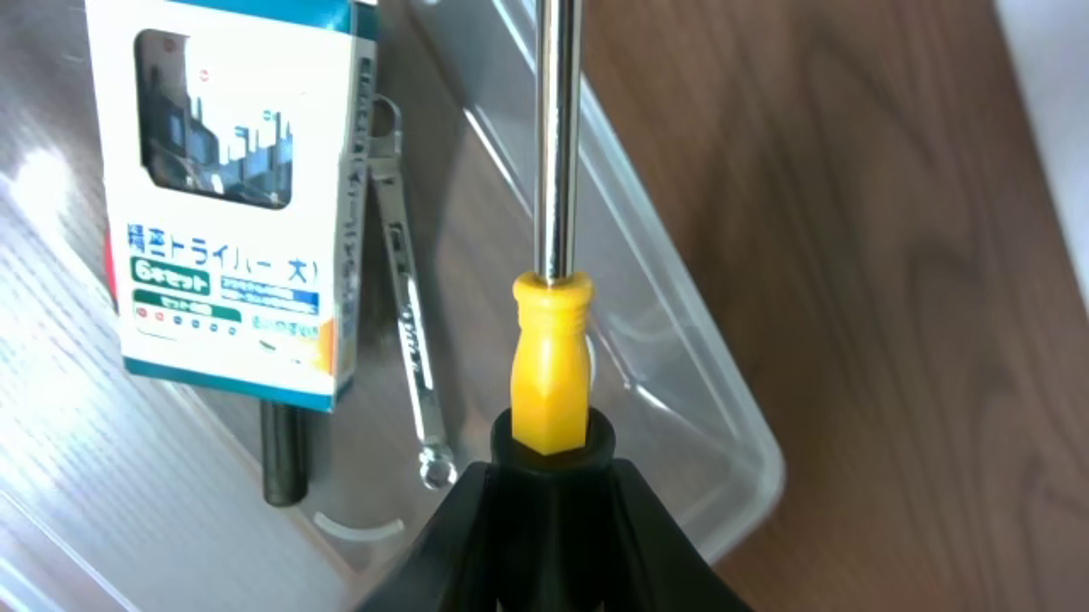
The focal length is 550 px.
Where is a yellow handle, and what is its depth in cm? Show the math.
Pixel: (550, 366)
Edges: (549, 454), (553, 284)
Apparent span = √((553 − 549)² + (454 − 284)²) = 170 px
Actual span ≈ 2.6 cm
Depth = focal length × actual span ÷ apparent span = 550 × 2.6 ÷ 170 = 8.4 cm
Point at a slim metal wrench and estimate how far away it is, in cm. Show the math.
Pixel: (400, 289)
Edges: (378, 95), (440, 486)
Apparent span = √((440 − 378)² + (486 − 95)²) = 396 px
Actual span ≈ 17.3 cm
Depth = focal length × actual span ÷ apparent span = 550 × 17.3 ÷ 396 = 24.0 cm
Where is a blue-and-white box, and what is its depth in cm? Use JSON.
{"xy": [239, 187], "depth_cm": 16.9}
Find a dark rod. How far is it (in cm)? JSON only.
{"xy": [285, 451], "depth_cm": 22.6}
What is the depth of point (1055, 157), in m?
0.296
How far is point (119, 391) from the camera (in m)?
0.219
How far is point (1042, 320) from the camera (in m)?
0.321
